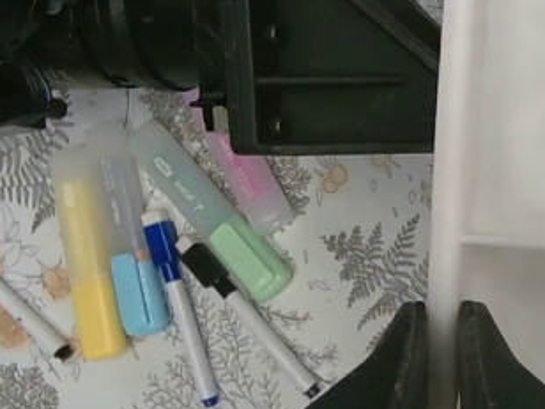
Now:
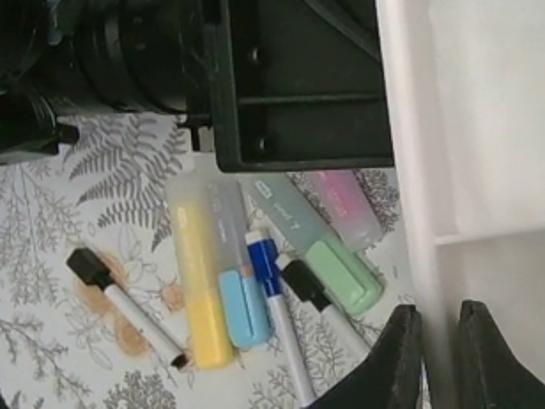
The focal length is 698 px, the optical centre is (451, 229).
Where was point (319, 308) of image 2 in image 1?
[223, 295]
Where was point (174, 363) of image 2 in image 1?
[57, 355]
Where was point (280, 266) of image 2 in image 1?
[180, 249]
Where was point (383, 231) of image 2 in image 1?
[293, 214]
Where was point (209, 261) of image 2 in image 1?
[100, 243]
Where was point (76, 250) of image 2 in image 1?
out of view
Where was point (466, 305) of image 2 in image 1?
on the gripper
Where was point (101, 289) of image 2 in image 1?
out of view
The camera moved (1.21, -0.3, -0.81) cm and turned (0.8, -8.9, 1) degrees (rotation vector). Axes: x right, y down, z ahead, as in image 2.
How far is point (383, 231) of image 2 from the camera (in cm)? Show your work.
Match in image 1: (293, 214)
Lens distortion: small
Without the rotation = (293, 214) rotated by (-0.8, 8.9, -1) degrees = (404, 226)
Parallax in x = 404 − 383 = 21 px
Pixels from centre = 404 − 451 = -47 px
Depth = (focal length × move right − pixels from centre × move ahead) ÷ parallax = (698 × 1.21 − (-47) × (-0.81)) ÷ 21 = (844.58 − 38.07) ÷ 21 = 806.51 ÷ 21 = 38.4 cm
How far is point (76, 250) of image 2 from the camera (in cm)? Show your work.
Match in image 1: out of view, so can't triangulate
Depth ≈ 44.8 cm
